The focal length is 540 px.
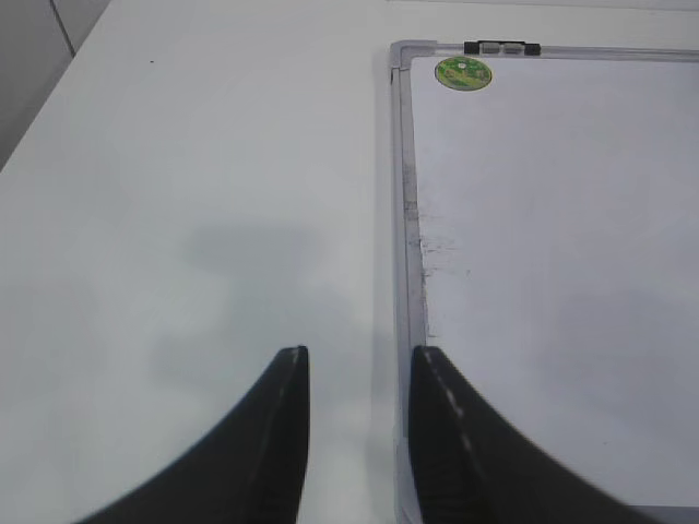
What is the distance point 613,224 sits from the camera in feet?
1.314

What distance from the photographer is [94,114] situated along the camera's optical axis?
481 millimetres

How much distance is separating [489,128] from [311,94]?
165mm

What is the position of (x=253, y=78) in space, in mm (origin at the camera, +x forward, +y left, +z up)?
(517, 92, 159)

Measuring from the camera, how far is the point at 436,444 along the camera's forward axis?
92mm

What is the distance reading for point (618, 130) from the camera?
1.531 ft

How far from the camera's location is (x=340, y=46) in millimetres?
552

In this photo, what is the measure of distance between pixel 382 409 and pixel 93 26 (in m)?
0.526

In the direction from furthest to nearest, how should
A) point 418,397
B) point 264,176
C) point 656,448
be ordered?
point 264,176
point 656,448
point 418,397

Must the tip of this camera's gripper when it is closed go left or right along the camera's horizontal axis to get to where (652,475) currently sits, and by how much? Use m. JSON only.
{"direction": "right", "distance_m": 0.160}

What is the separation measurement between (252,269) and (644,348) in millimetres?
259

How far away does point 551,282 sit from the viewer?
368mm

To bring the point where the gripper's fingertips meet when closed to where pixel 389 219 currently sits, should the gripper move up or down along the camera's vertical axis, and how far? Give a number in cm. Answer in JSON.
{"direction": "up", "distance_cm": 5.3}

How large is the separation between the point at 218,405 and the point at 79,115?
312 millimetres

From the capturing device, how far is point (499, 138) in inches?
18.08

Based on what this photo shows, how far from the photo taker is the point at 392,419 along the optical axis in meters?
0.311

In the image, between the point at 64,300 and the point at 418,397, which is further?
the point at 64,300

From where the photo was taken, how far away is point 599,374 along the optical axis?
32.7 cm

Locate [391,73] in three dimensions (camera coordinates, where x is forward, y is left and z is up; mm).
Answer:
(518, -40, 164)

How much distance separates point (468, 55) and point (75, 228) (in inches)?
15.28

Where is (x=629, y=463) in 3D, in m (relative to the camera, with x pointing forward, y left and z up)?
(0.295, -0.152, -0.119)

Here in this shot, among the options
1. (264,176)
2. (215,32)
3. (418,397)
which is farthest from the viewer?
(215,32)

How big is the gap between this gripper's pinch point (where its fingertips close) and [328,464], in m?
0.196

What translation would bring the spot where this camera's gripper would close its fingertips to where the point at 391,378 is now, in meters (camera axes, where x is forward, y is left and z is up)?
(0.207, -0.023, -0.046)

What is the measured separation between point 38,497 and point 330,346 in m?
0.175

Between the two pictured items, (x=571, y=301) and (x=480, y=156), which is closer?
(x=571, y=301)

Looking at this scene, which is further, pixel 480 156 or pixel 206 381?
pixel 480 156
